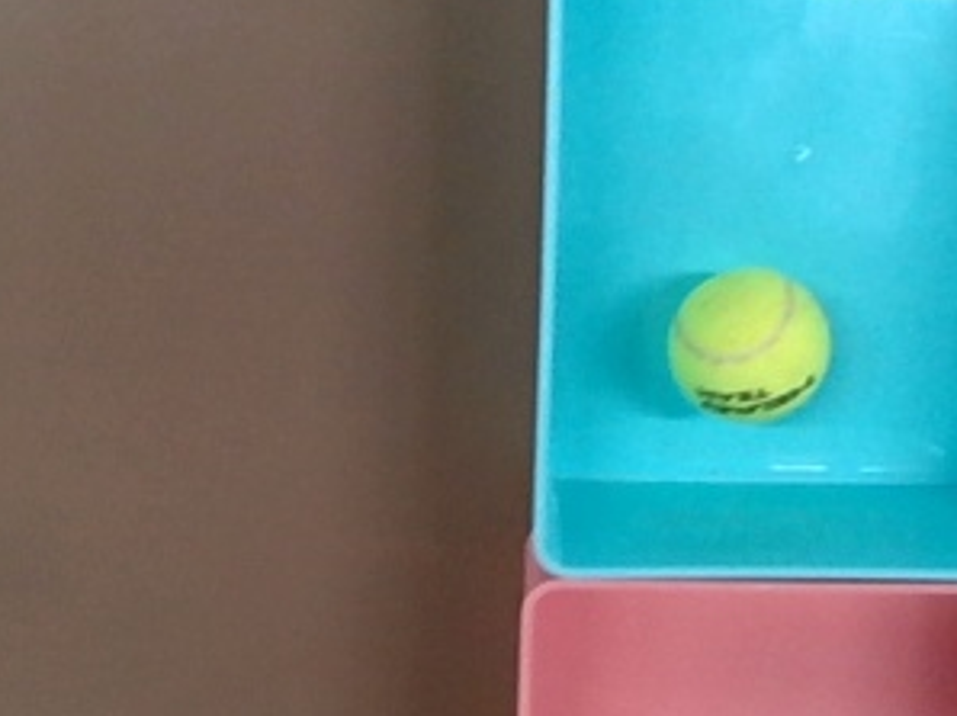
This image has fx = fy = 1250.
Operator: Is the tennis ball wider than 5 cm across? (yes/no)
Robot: yes
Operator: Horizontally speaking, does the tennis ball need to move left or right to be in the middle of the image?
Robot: left
